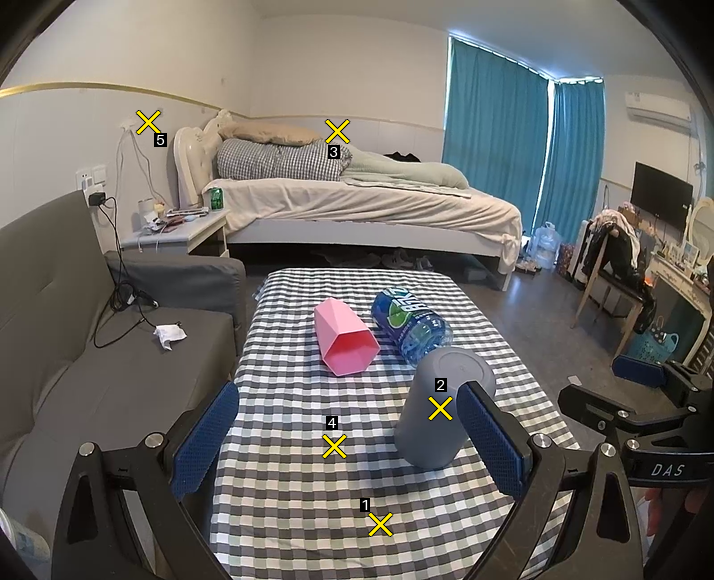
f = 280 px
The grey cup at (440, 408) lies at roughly 182 mm from the camera.
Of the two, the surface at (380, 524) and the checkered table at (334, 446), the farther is the checkered table at (334, 446).
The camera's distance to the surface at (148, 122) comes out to 857 mm.
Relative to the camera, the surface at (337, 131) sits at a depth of 2476 mm.
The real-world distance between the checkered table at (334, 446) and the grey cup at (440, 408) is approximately 114 mm.
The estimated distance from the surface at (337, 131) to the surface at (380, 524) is 3062 mm.
